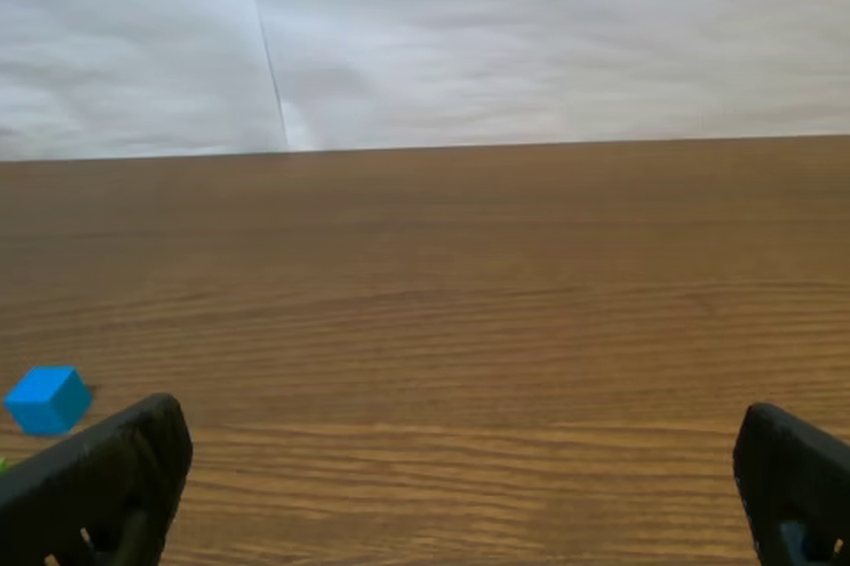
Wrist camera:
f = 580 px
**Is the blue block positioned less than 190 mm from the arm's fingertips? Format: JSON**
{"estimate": false}

